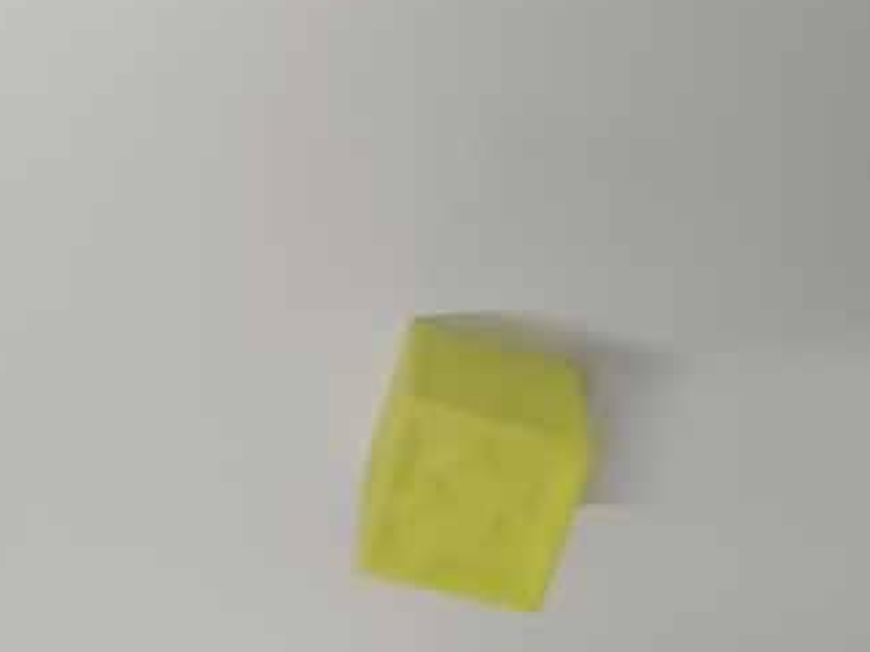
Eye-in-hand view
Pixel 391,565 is 5.5cm above the table.
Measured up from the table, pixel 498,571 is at 5.4cm.
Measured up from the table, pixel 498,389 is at 3.1cm.
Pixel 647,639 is 0.0cm above the table.
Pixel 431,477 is 5.3cm above the table.
